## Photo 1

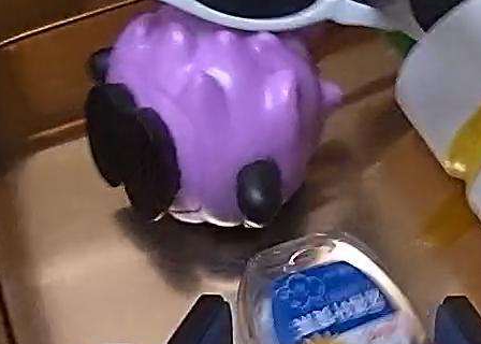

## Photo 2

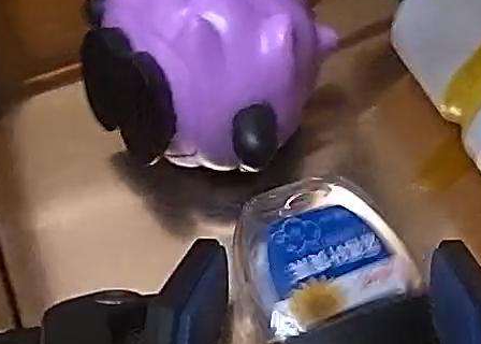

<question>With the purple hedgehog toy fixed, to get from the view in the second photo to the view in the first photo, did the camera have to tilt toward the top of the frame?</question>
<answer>yes</answer>
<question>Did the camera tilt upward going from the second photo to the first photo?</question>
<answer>yes</answer>
